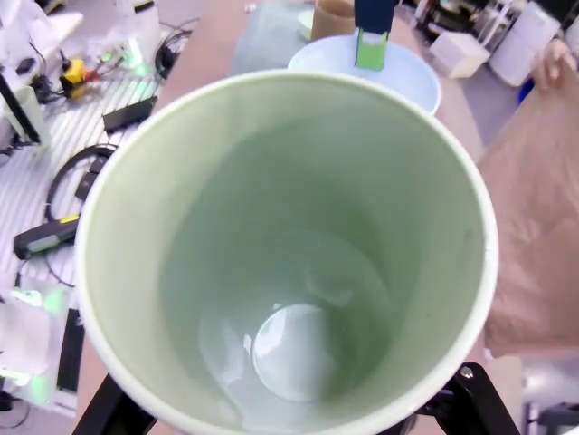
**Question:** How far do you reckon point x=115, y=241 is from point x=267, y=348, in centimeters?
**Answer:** 10.7

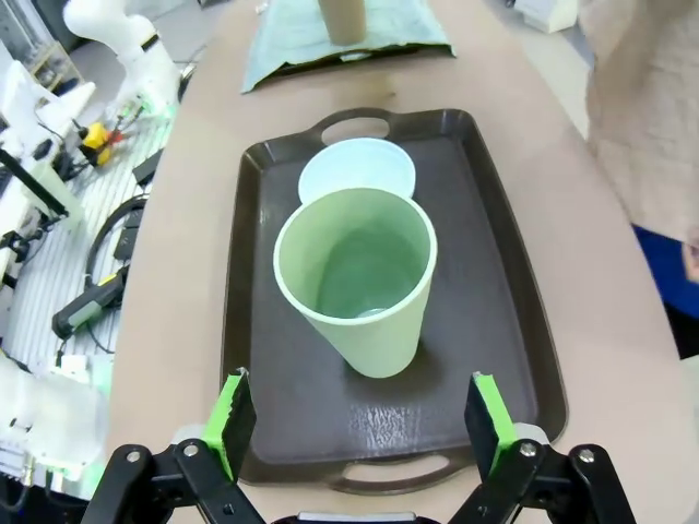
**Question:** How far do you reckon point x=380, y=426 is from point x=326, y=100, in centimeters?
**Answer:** 44.2

